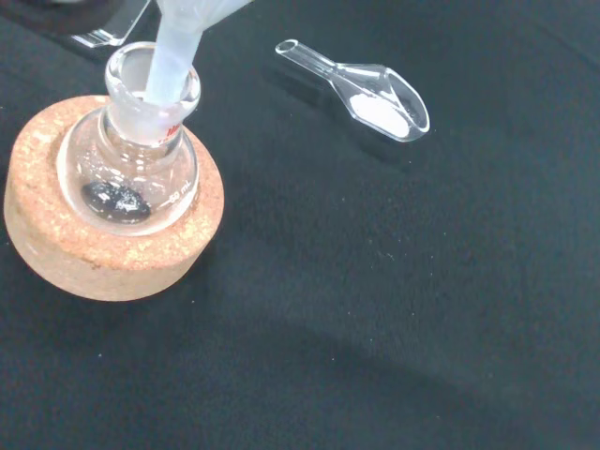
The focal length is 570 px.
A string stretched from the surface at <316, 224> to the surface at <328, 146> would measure 5.7 cm.
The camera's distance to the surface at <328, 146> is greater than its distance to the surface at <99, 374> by 12.0 cm.
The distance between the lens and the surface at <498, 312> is 32.8 cm.
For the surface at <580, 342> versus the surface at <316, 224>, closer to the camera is the surface at <316, 224>.
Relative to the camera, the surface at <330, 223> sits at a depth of 29.9 cm.
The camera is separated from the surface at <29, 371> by 19.6 cm.
